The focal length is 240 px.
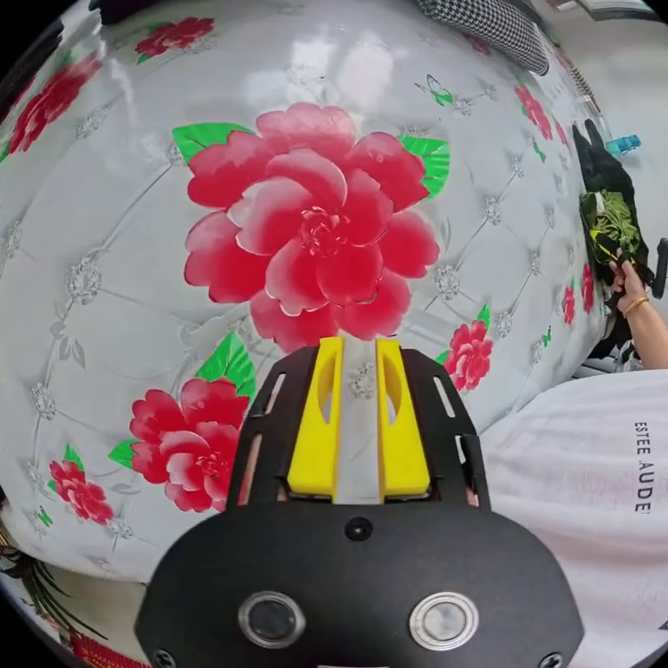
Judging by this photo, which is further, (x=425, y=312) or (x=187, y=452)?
(x=425, y=312)

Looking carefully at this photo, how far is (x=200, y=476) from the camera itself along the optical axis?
0.166m

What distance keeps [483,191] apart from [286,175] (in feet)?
0.699

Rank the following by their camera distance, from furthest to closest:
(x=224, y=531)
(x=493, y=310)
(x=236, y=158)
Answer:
1. (x=493, y=310)
2. (x=236, y=158)
3. (x=224, y=531)

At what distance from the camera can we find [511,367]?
0.270m

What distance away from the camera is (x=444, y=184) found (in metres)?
0.197

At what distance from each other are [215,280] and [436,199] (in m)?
0.199

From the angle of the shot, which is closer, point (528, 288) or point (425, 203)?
point (425, 203)

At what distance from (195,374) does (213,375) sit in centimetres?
1.3

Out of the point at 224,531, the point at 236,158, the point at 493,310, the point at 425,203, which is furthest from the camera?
the point at 493,310

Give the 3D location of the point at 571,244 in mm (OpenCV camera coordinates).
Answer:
(459, -184, 316)

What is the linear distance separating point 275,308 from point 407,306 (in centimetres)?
10.8

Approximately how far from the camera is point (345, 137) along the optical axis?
0.164 meters

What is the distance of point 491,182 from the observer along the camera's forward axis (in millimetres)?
219

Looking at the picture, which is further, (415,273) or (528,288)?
(528,288)

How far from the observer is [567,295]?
324 mm

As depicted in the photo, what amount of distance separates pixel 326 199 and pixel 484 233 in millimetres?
177

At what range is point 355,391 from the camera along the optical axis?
7.68 inches

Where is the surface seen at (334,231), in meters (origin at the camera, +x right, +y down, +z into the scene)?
(0.000, -0.076, 0.173)

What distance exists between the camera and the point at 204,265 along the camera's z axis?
150mm

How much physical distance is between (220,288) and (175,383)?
2.91 inches

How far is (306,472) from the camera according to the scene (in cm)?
6.4

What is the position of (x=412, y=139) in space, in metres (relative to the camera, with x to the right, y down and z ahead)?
(0.069, -0.185, 0.181)
